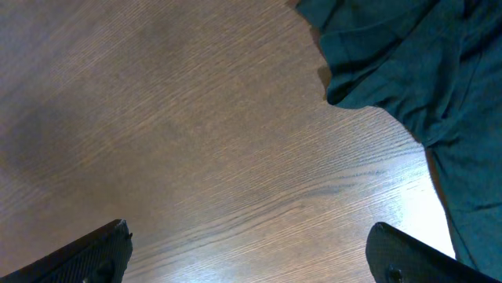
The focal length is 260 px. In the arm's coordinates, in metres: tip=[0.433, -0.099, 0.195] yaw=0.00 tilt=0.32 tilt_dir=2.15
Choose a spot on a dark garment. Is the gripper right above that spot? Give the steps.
Dark garment: pixel (412, 51)
Spot straight below the gripper: (281, 142)
Gap right in the image ≈ 0.122 m
Gap up in the image ≈ 0.094 m
Image right, in the arm's axes = (cos(yaw), sin(yaw)) = (cos(0.00), sin(0.00)) = (1.000, 0.000)
Image up, in the arm's axes = (-sin(yaw), cos(yaw)) = (0.000, 1.000)
Move = gap right × image right + gap up × image up = 0.122 × (1.000, 0.000) + 0.094 × (0.000, 1.000) = (0.122, 0.094) m
New position = tip + move = (0.433, -0.099) + (0.122, 0.094) = (0.555, -0.005) m
Distance to move = √(0.122² + 0.094²) = 0.154 m
Lined up (within 0.02 m)? 0.154 ≥ 0.02, so no
